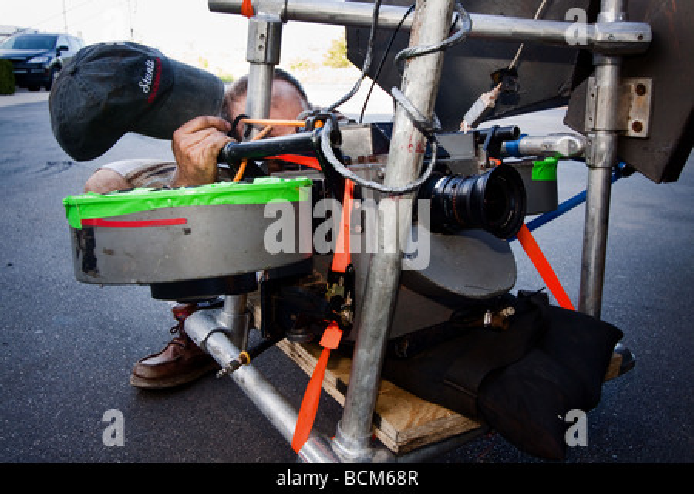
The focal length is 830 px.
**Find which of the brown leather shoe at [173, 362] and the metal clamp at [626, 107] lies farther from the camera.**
The brown leather shoe, I'd say.

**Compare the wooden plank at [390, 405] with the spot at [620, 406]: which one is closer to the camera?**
The wooden plank at [390, 405] sits closer.

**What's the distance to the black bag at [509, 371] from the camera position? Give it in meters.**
The black bag at [509, 371] sits about 1.20 metres away.

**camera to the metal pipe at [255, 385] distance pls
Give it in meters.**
1.30 metres from the camera.

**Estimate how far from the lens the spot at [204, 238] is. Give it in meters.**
1.09 metres.

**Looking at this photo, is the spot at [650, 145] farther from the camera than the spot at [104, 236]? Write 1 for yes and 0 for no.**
1

